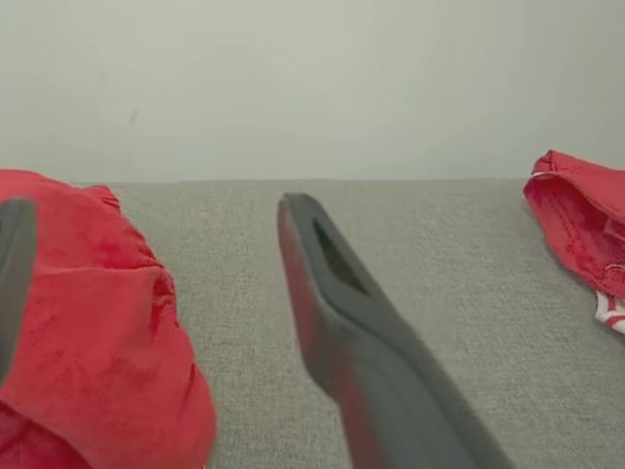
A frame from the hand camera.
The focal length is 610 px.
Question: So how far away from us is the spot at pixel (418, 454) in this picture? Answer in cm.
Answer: The spot at pixel (418, 454) sits about 7.2 cm away.

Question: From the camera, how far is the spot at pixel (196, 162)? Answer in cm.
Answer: Depth: 62.8 cm.

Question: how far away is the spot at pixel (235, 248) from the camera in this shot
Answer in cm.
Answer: Around 36.3 cm.

